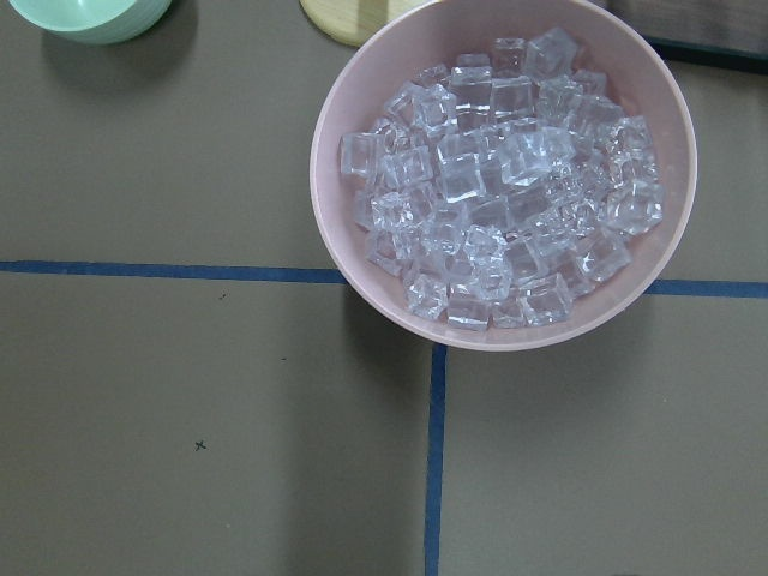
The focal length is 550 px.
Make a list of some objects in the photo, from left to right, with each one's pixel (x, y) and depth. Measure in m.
1. clear plastic cube: [361, 154], 0.342 m
2. clear plastic cube: [402, 169], 0.342 m
3. clear plastic cube: [426, 297], 0.331 m
4. pink bowl: [430, 34], 0.331 m
5. clear plastic cube: [436, 114], 0.341 m
6. clear plastic cube: [462, 179], 0.330 m
7. clear plastic cube: [463, 311], 0.329 m
8. clear plastic cube: [466, 59], 0.350 m
9. clear plastic cube: [507, 313], 0.327 m
10. clear plastic cube: [508, 54], 0.337 m
11. clear plastic cube: [510, 97], 0.336 m
12. clear plastic cube: [526, 264], 0.325 m
13. clear plastic cube: [546, 300], 0.320 m
14. clear plastic cube: [551, 54], 0.326 m
15. clear plastic cube: [558, 96], 0.328 m
16. clear plastic cube: [592, 83], 0.329 m
17. clear plastic cube: [603, 253], 0.320 m
18. clear plastic cube: [635, 208], 0.314 m

